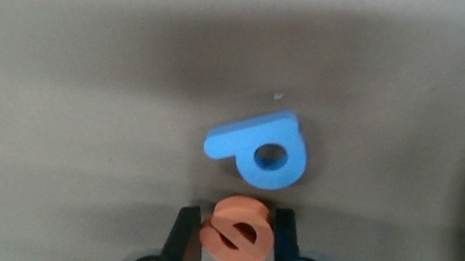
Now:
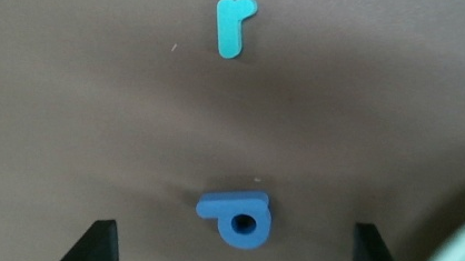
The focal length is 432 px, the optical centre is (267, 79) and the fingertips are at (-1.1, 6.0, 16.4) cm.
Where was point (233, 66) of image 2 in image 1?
out of view
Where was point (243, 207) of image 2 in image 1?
[266, 135]
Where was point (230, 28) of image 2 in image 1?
out of view
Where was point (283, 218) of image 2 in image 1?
[320, 140]
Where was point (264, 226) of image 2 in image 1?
[298, 154]
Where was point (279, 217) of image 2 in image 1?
[316, 138]
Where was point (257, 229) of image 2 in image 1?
[290, 160]
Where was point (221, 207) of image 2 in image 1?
[237, 140]
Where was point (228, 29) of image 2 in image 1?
out of view
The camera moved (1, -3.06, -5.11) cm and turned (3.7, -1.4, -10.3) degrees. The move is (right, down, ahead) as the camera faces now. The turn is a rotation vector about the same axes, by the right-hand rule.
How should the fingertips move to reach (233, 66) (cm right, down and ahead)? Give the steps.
Match in image 1: out of view, so can't triangulate
Depth ≈ 19.4 cm
Right of the camera = (x - centre x) · depth / focal length = (233 - 267) · 19.4 / 432 = -1.5 cm
Down from the camera = (y - centre y) · depth / focal length = (66 - 79) · 19.4 / 432 = -0.6 cm
Offset = (right, down, depth) - fingertips = (-1.5, -0.6, 19.4) - (-1.1, 6.0, 16.4) = (-0.4, -6.6, 3.0) cm
Between the fingers? no
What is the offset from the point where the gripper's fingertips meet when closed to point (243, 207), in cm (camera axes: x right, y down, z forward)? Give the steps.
Match in image 1: (266, 135)
Lens distortion: small
Without the rotation = (266, 135) rotated by (-3.7, 1.4, 10.3) degrees = (264, 163)
Parallax in y = 163 - 207 = -44 px
Pixels from centre = 163 - 79 = 84 px
Depth = (focal length · move down - pixels from centre · move ahead) / parallax = (432 · (-3.06) - 84 · (-5.11)) / (-44) = (-1321.92 - (-429.24)) / (-44) = -892.68 / (-44) = 20.3 cm
Right of the camera = (x - centre x) · depth / focal length = (243 - 267) · 20.3 / 432 = -1.1 cm
Down from the camera = (y - centre y) · depth / focal length = (207 - 79) · 20.3 / 432 = 6.0 cm
Offset = (right, down, depth) - fingertips = (-1.1, 6.0, 20.3) - (-1.1, 6.0, 16.4) = (0.0, 0.0, 3.9) cm
Between the fingers? no
